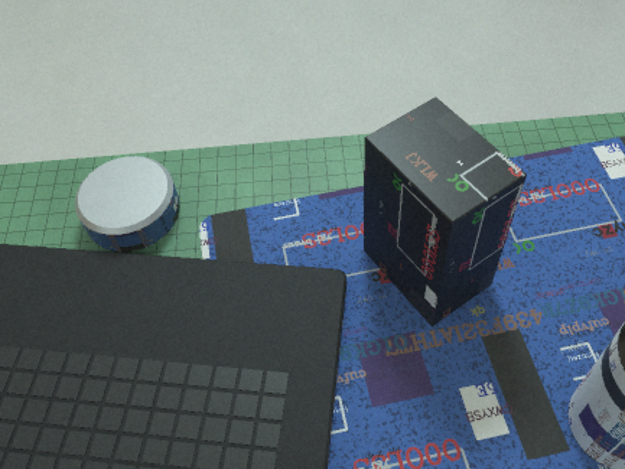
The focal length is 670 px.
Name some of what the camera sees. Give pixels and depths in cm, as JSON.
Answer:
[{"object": "can", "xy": [127, 204], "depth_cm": 56.5}, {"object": "laptop", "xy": [108, 404], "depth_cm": 49.2}, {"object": "box", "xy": [436, 207], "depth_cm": 41.1}]

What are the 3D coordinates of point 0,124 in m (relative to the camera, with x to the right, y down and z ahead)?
(-0.799, -0.282, 1.705)

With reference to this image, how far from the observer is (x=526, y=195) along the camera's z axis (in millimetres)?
588

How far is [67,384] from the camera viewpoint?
0.502 meters

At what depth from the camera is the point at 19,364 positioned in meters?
0.513

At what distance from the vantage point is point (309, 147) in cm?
63.4

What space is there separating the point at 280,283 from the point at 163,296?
0.094 meters

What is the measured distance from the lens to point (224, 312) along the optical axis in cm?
52.8

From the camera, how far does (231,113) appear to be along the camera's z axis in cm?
168.2

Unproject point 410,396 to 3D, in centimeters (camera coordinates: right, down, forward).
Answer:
(7.2, 11.8, 49.5)

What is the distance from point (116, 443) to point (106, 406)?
0.030 meters

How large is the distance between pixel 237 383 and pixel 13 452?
0.528 feet

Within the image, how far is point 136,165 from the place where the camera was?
588 mm

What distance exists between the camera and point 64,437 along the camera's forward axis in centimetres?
48.1
